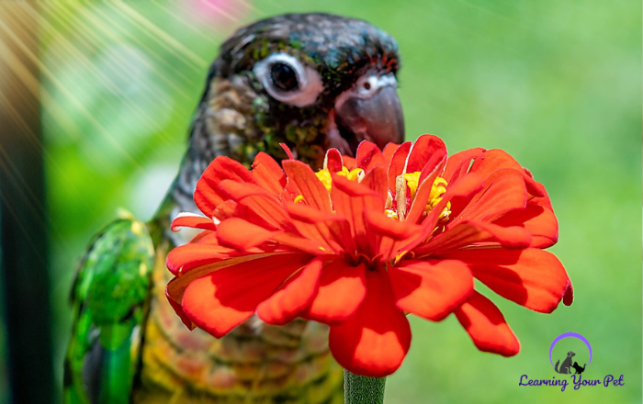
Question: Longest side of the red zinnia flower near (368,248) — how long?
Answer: 6.2 centimetres

